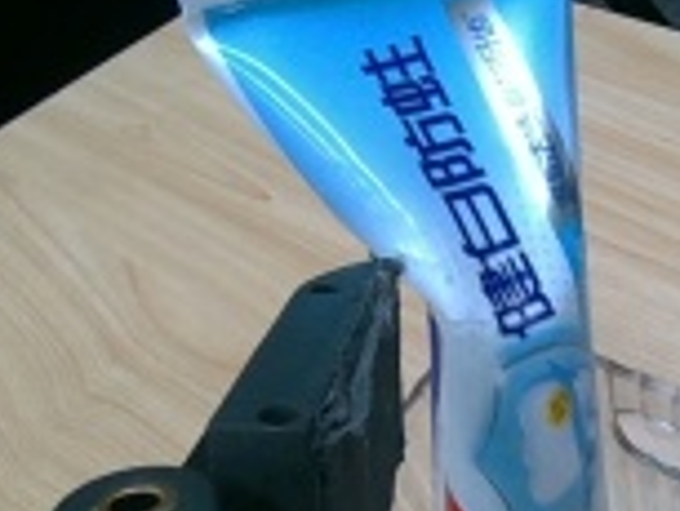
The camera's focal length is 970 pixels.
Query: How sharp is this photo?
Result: It's rather blurry and low in resolution, with bright glare on the shiny blue surface.
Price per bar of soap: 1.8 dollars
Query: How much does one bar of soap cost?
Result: 1.8 dollars
Query: With the spot at pixel [428, 144] as zero, what's the depth of the spot at pixel [246, 184]?
Result: 30.3 cm
Query: Find which of the spot at pixel [317, 393] and the spot at pixel [437, 206] lies farther from the camera.
Result: the spot at pixel [437, 206]
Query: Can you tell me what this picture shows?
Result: A dark gripper finger is next to a blue and white tube with Chinese characters on it, above a light wood-grain surface.
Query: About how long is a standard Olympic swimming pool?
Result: An Olympic swimming pool is 50 metres long.
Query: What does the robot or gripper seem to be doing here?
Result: Reaching for a toothpaste tube
Query: Please compare the spot at pixel [6, 393] and the tube at pixel [477, 175] and say which is nearer to the camera.
Result: the tube at pixel [477, 175]
